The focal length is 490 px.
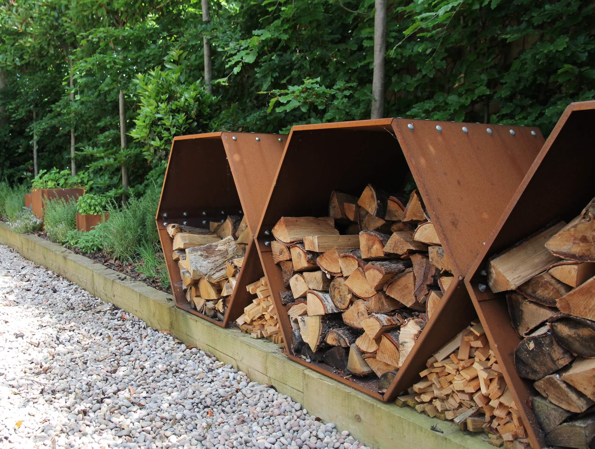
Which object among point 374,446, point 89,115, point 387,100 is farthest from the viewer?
point 89,115

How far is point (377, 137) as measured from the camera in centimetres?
283

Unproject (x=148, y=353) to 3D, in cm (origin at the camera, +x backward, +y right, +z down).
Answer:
(-340, -104, 89)

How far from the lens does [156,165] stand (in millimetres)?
6117

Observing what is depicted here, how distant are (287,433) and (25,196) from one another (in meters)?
8.96

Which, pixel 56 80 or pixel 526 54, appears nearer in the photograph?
pixel 526 54

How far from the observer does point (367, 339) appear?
7.41 ft

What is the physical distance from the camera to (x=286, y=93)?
4.24 m

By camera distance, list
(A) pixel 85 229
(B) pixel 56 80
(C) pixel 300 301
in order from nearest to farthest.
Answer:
(C) pixel 300 301 < (A) pixel 85 229 < (B) pixel 56 80

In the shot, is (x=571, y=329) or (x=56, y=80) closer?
(x=571, y=329)

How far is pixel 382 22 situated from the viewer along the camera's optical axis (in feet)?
9.91

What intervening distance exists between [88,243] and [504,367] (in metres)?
5.33

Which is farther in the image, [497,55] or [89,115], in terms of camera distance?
[89,115]

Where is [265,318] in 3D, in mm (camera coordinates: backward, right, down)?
(-3020, -199, 578)

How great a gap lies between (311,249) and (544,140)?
1.38 metres

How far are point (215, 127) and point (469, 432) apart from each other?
3.54 metres

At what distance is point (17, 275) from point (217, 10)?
13.1ft

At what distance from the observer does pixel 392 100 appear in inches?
151

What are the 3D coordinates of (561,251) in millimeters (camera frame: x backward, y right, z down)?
(-1564, 842, 86)

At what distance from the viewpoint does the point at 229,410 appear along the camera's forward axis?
259 cm

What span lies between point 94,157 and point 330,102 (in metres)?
7.04

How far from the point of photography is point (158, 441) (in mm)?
2316

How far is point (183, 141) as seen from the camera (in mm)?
3402
